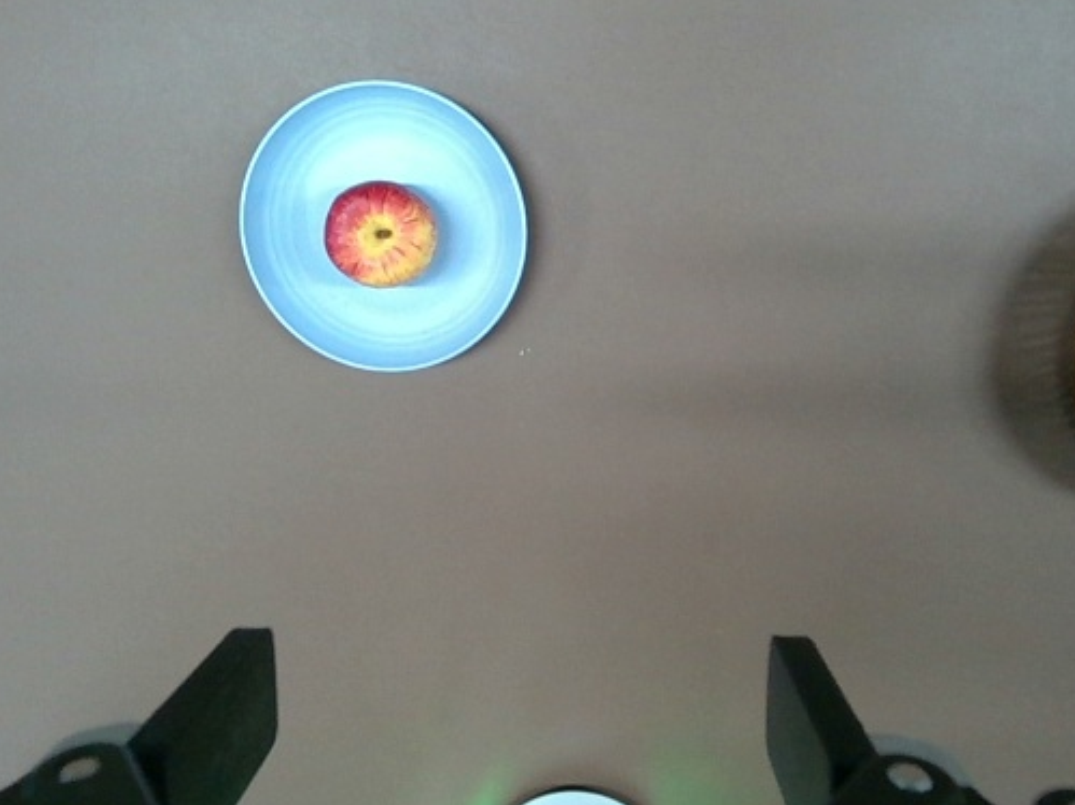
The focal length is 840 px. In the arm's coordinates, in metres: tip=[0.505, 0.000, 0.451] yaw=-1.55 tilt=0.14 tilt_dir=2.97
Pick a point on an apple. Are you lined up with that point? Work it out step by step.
Apple: at (380, 224)
Going straight down, the gripper lands at: (577, 315)
Gap right in the picture: about -0.123 m
Gap up in the picture: about 0.071 m
Picture right, in the arm's axes = (cos(yaw), sin(yaw)) = (cos(-1.55), sin(-1.55)) = (0.021, -1.000)
Picture up, in the arm's axes = (-sin(yaw), cos(yaw)) = (1.000, 0.021)
Move = gap right * picture right + gap up * picture up = -0.123 * (0.021, -1.000) + 0.071 * (1.000, 0.021) = (0.068, 0.124) m
Target = tip + move = (0.505, 0.000) + (0.068, 0.124) = (0.573, 0.124) m
Length of the move = sqrt(0.068^2 + 0.124^2) = 0.141 m
Lined up (within 0.02 m)? 0.141 >= 0.02, so no
